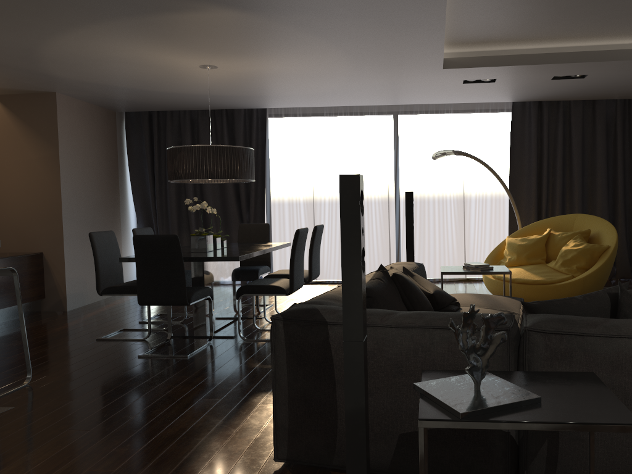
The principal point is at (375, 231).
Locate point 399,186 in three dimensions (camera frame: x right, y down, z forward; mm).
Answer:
(338, -650, 7857)

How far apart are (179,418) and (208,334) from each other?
1.93 metres

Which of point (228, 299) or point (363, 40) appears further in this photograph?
point (228, 299)

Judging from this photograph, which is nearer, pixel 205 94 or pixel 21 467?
pixel 21 467

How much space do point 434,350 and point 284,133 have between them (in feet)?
20.4

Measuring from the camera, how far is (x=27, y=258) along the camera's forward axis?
6.01 m

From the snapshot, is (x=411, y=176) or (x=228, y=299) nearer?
(x=228, y=299)

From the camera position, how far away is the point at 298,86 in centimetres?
611

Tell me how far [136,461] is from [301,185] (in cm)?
570

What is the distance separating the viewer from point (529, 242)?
6.05m

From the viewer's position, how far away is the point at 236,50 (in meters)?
4.66

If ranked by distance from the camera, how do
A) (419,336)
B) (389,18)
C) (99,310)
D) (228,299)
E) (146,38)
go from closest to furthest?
(419,336) → (389,18) → (146,38) → (228,299) → (99,310)

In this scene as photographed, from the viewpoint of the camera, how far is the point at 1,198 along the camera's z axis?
627 centimetres

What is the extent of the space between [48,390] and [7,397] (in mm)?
219

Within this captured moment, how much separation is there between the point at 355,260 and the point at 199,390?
211cm

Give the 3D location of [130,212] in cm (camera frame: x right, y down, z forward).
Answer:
(-354, -27, 784)

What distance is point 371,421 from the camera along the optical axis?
87.6 inches

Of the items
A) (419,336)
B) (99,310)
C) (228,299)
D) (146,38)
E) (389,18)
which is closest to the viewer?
(419,336)

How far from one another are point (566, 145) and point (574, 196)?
0.72 meters

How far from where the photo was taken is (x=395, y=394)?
7.20ft

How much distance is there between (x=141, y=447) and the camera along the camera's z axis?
8.70 ft

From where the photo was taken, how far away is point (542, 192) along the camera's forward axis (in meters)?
7.51

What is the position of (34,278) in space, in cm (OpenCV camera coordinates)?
(-384, 53, 612)
